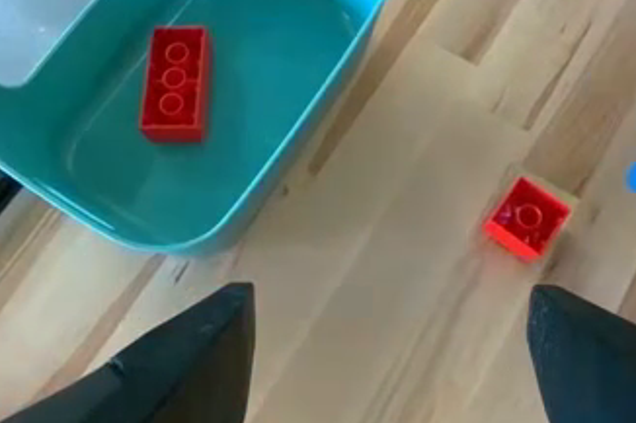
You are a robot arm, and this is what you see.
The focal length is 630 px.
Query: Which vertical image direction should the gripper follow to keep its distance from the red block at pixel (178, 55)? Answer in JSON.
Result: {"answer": "down"}
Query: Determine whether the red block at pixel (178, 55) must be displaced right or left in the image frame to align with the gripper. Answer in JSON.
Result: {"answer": "right"}
